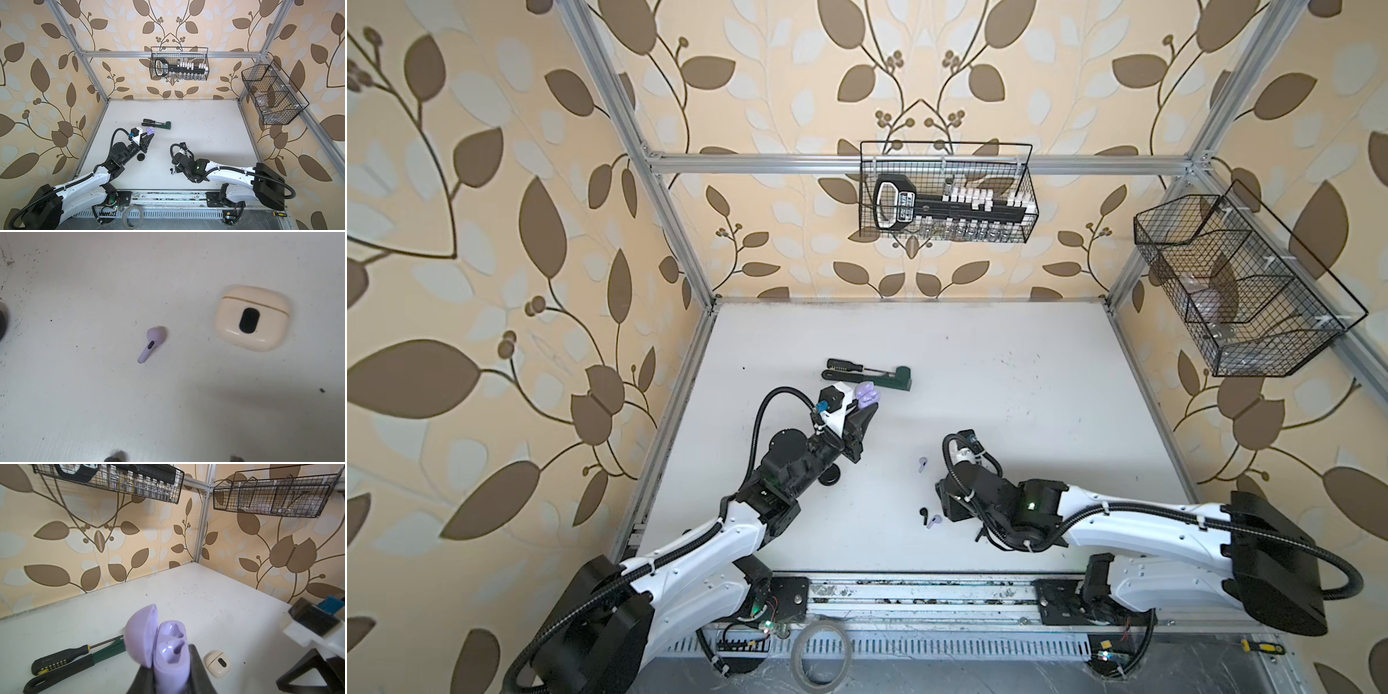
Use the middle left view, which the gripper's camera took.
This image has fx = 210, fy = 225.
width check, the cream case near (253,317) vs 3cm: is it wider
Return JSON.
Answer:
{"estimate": true}
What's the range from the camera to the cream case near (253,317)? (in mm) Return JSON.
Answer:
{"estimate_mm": 156}
